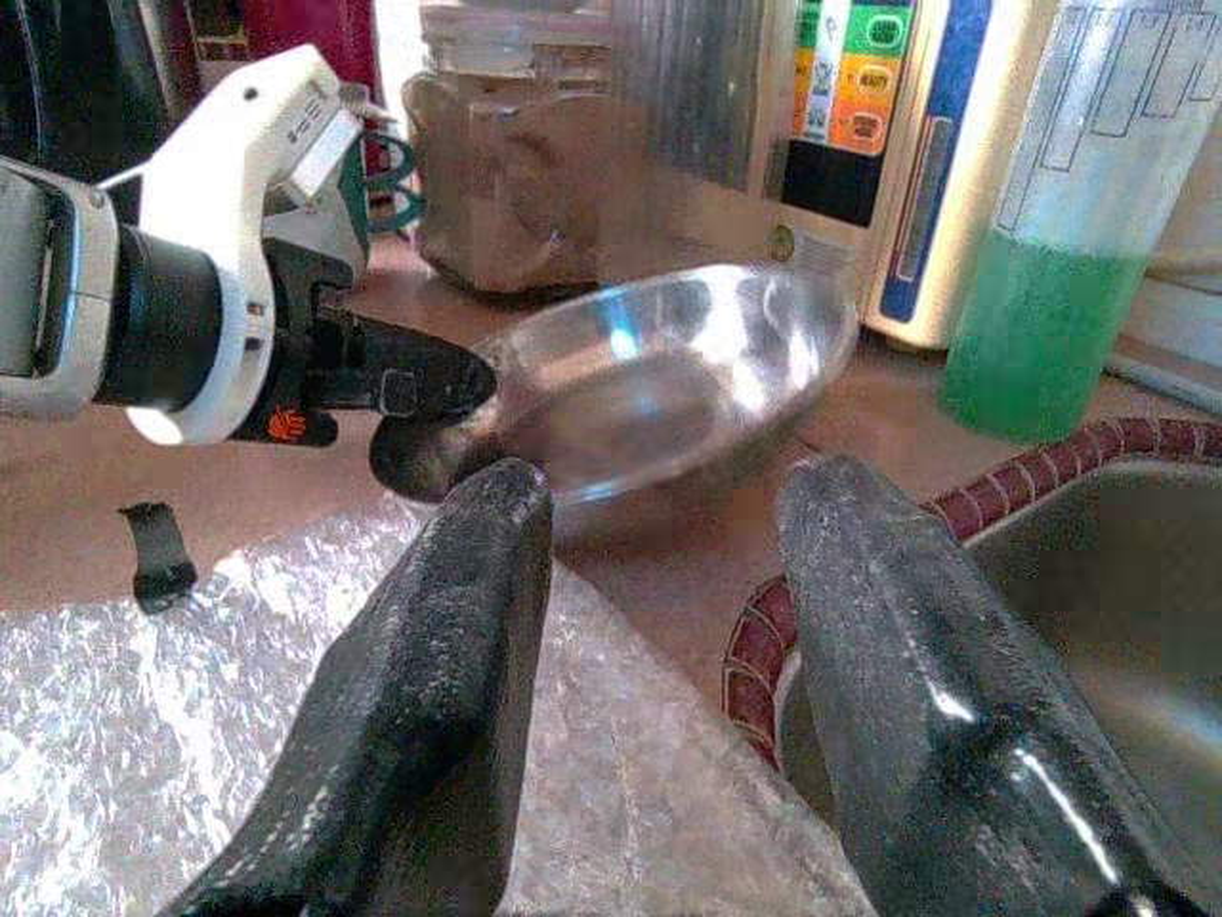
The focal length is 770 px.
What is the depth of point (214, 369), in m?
0.202
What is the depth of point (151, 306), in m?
0.186
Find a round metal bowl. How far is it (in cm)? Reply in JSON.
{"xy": [646, 386], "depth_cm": 32.8}
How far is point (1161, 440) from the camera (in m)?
0.345
